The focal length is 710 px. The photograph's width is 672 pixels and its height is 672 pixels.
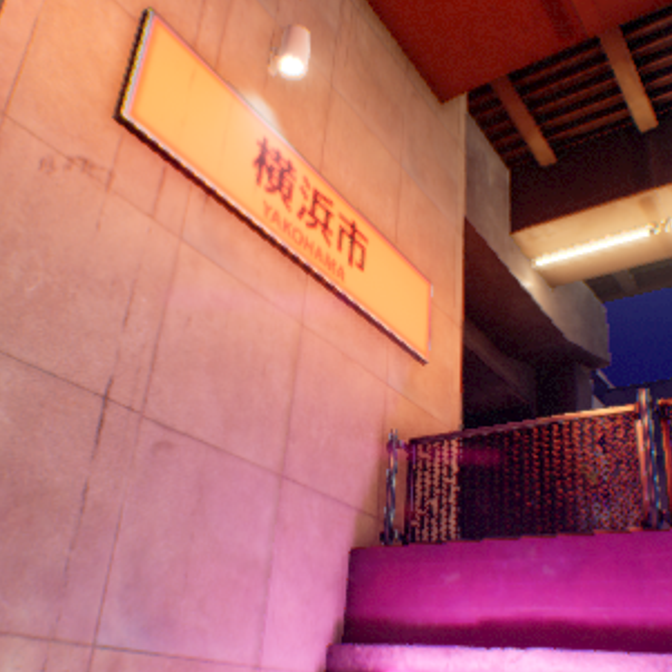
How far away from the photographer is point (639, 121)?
12181 millimetres

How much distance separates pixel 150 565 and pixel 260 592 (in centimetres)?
111

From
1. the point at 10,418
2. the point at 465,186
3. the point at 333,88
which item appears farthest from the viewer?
the point at 465,186

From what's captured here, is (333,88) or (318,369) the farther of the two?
(333,88)

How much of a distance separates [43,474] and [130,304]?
4.53 ft

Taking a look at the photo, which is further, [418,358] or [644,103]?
[644,103]

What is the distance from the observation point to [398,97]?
9526mm

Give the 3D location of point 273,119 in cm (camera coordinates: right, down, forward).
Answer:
(-59, -206, 709)

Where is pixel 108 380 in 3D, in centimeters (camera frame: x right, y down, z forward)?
(-152, 32, 483)

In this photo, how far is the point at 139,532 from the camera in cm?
475

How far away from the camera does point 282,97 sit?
287 inches

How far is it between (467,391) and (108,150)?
1189cm

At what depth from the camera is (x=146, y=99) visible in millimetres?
5600

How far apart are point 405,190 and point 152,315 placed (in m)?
4.73

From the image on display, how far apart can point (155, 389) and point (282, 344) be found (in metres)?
1.56

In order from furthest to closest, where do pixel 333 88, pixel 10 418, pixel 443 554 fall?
pixel 333 88 → pixel 443 554 → pixel 10 418

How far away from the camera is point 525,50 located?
9.70 meters

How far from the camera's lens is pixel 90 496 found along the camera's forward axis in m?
4.51

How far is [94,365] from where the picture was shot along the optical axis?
15.7 feet

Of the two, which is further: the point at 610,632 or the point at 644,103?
the point at 644,103

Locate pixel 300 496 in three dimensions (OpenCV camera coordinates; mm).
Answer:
(-307, 1426, 6169)

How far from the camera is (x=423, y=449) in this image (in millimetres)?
7336

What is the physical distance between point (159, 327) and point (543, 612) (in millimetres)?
3609
